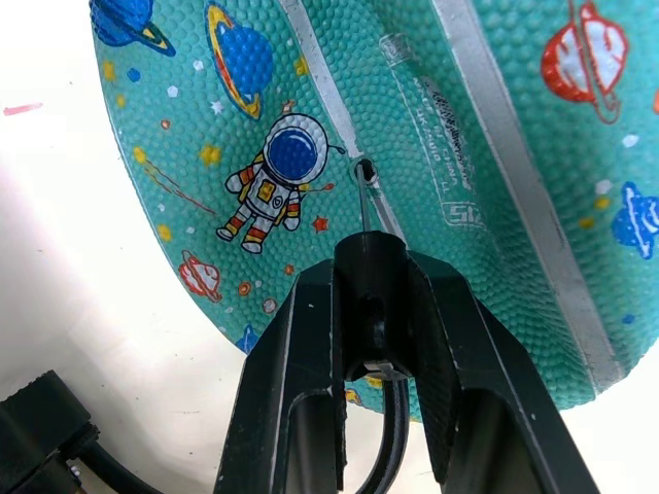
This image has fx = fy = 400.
Estimate depth: the spot at pixel (631, 280). Give it in cm. Format: JSON
Answer:
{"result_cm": 7.8}
Checking: how far is the spot at pixel (274, 238) from my camera right now? Give it in cm. Format: JSON
Answer:
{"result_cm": 12.0}
What's the depth of the spot at pixel (410, 177) in this frame? Give it in cm. Format: JSON
Answer:
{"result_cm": 11.4}
